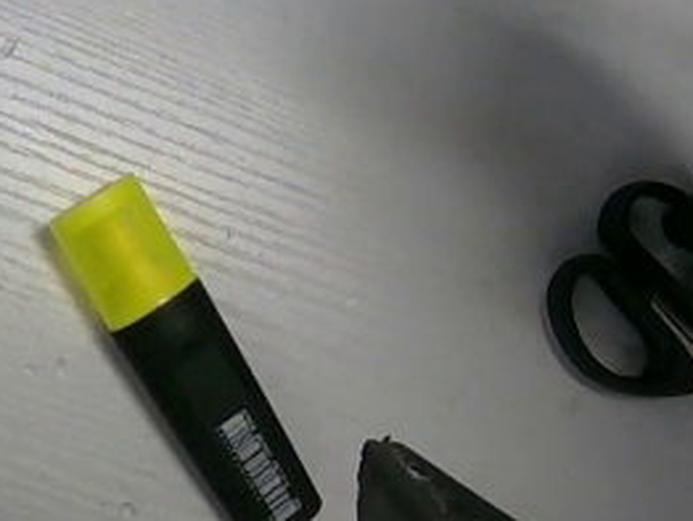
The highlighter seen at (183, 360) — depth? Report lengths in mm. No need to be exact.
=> 262 mm
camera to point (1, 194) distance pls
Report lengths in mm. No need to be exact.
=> 256 mm
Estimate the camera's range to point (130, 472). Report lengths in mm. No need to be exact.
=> 268 mm
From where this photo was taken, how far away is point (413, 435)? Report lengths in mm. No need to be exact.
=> 307 mm
